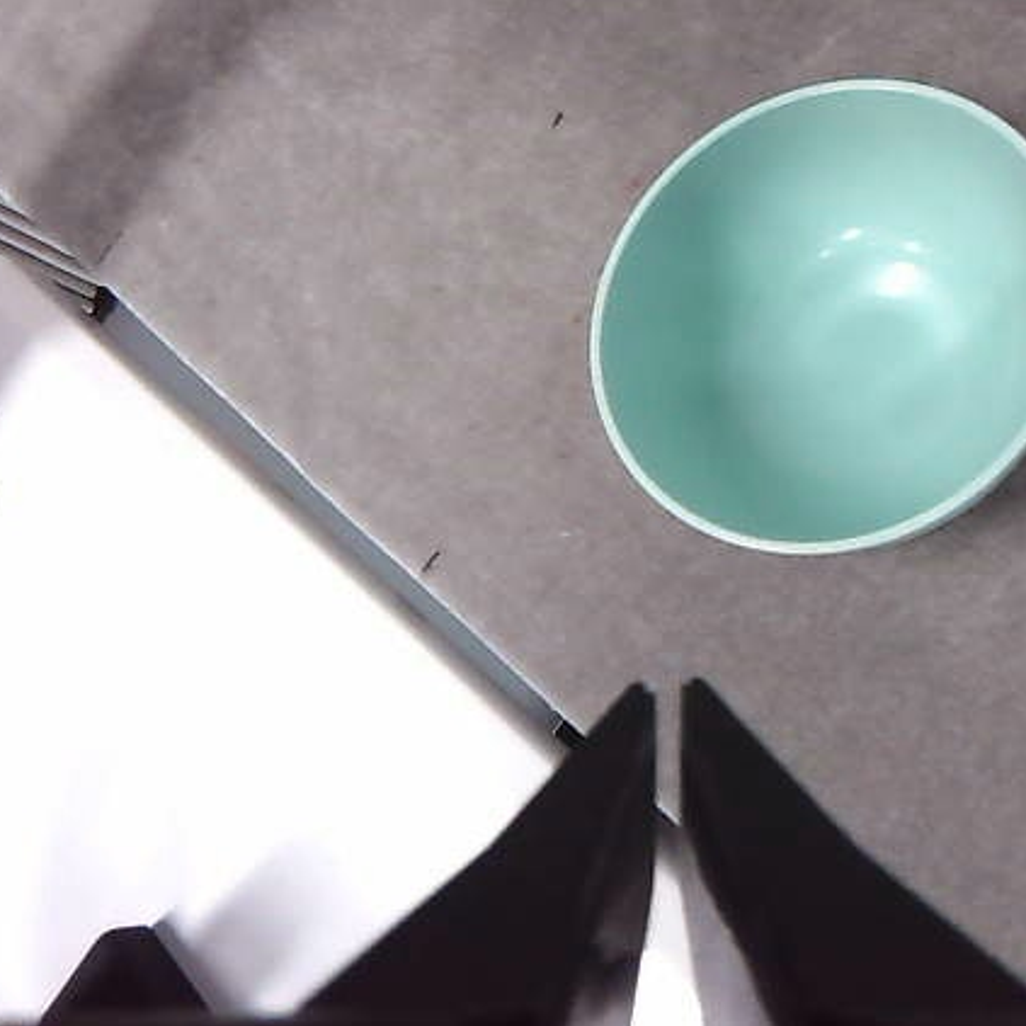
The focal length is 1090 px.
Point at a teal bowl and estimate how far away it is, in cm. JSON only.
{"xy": [833, 335], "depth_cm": 31.1}
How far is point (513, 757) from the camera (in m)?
0.316
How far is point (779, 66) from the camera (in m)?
0.348
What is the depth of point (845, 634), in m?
0.291
